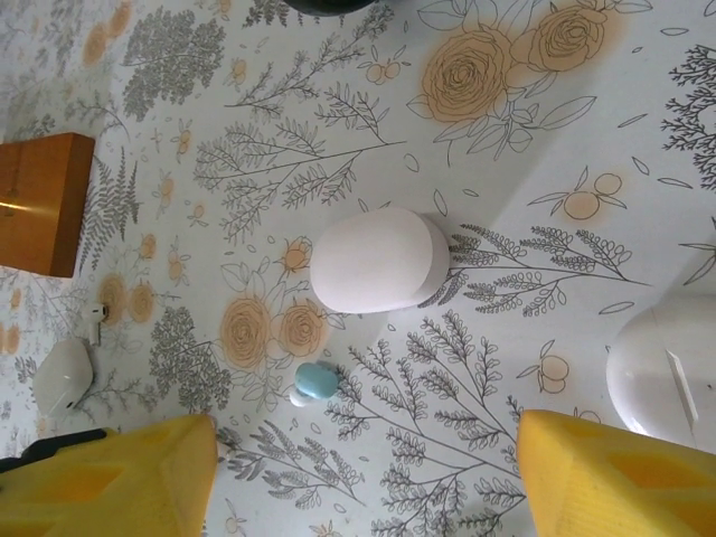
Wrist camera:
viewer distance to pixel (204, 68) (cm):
29.6
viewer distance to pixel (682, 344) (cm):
12.2
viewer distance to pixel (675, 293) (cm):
14.1
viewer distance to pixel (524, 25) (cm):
17.8
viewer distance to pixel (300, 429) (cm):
21.7
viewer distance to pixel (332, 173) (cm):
22.4
